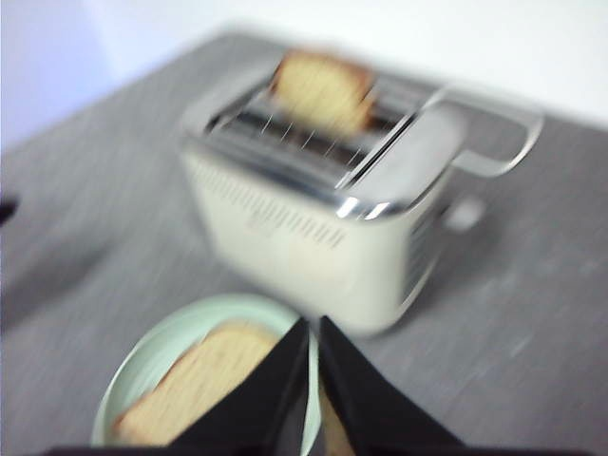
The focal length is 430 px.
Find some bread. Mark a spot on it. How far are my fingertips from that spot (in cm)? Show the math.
Where the fingertips would meet: at (314, 329), depth ≈ 12.3 cm
Bread: at (321, 90), depth ≈ 38.0 cm
Ahead = object depth − fingertip depth = 38.0 − 12.3 = 25.7 cm
Right of the fingertips ≈ 0.8 cm
Down from the fingertips ≈ -15.0 cm
Straight-line distance = √(ahead² + right² + down²) = √(25.7² + 0.8² + (-15.0)²) = 29.8 cm
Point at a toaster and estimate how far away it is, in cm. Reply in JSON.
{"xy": [332, 222], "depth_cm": 32.4}
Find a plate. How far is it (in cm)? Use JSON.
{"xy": [157, 351], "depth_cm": 42.4}
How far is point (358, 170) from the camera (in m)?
0.333
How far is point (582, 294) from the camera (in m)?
0.450
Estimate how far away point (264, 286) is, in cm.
49.0
